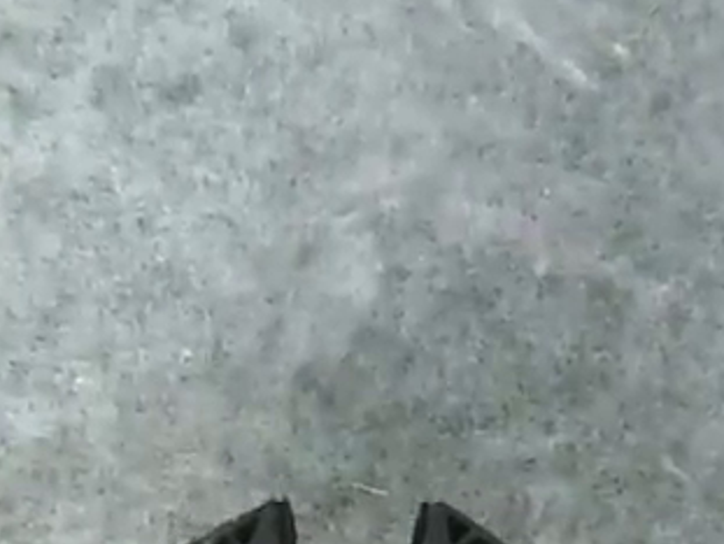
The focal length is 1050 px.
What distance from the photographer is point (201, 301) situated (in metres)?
0.147

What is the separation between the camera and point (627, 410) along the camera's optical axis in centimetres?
15.3

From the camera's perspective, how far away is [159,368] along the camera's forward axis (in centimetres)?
14.6

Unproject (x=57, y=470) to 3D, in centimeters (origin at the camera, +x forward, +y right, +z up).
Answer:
(14.2, -4.2, -2.7)

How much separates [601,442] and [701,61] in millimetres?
57

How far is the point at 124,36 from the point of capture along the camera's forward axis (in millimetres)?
151

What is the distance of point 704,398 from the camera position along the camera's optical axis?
0.154m

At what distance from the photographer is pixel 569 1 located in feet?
0.517

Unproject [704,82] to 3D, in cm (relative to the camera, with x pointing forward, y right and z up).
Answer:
(15.9, 5.0, 2.7)

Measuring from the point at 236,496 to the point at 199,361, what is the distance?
0.77 inches

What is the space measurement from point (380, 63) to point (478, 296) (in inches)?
1.42

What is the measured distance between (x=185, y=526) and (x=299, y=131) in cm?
5.8

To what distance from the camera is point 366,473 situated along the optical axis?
147mm

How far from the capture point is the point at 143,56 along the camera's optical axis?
0.151 m

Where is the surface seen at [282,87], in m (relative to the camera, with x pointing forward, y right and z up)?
(0.152, -0.011, 0.026)

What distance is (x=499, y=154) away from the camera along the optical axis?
0.154 metres

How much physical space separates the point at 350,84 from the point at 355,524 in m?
0.062

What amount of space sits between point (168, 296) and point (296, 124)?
0.100ft
